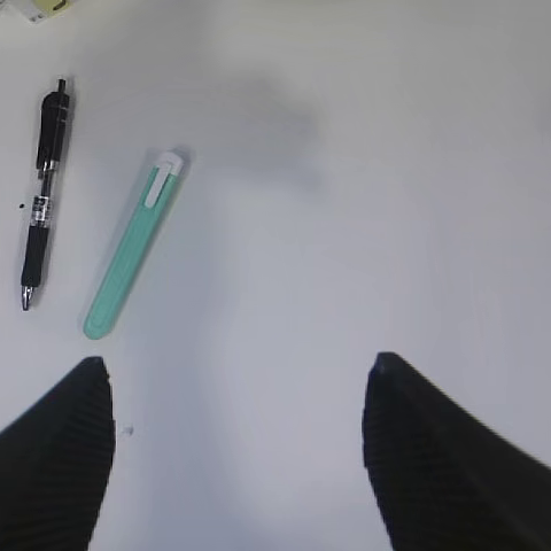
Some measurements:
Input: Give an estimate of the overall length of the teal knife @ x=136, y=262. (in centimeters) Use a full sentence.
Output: The estimated length of the teal knife @ x=136, y=262 is 12.8 cm.
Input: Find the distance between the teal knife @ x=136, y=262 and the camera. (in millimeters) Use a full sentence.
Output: Looking through the camera, the teal knife @ x=136, y=262 is about 352 mm away.
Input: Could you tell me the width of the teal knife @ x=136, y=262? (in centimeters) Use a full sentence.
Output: The teal knife @ x=136, y=262 is approximately 1.8 cm in width.
